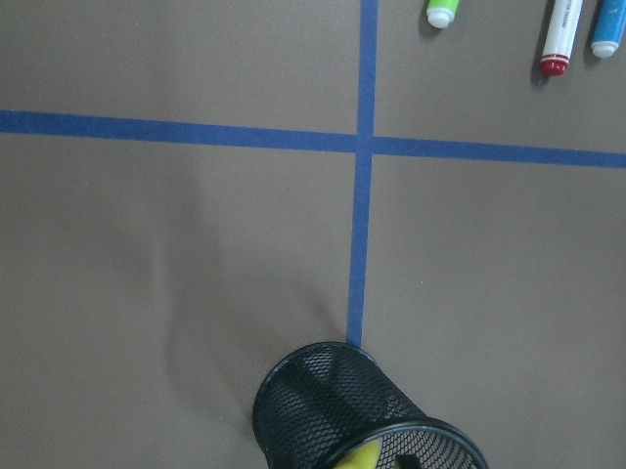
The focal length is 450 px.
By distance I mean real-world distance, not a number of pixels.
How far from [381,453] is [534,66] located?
0.245 meters

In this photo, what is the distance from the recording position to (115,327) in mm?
229

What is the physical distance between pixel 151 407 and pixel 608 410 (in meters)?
0.323

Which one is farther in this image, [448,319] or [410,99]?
[448,319]

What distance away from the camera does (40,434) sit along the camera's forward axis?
0.225 meters

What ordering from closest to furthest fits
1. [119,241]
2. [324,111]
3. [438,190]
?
1. [119,241]
2. [324,111]
3. [438,190]

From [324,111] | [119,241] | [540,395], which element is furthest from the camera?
[540,395]

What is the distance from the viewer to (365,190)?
10.14 inches

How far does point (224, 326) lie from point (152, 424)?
0.209ft

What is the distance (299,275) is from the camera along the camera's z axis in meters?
0.253

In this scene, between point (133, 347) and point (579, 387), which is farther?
point (579, 387)

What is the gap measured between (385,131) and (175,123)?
114mm

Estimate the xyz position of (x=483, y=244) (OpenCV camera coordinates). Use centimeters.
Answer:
(10.7, 0.5, 28.5)

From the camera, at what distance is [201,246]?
0.236m

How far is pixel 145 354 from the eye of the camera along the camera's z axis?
0.235m

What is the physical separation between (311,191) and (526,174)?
0.142 meters

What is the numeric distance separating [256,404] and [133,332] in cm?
7.7

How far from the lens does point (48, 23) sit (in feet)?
0.666

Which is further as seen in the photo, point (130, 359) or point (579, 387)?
point (579, 387)

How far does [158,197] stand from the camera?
0.226 meters

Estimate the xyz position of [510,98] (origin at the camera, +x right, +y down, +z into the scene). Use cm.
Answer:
(12.0, -8.4, 27.7)

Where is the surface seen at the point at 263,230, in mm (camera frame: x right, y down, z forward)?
(-26, -3, 244)

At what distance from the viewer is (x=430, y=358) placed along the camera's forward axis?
11.23 inches
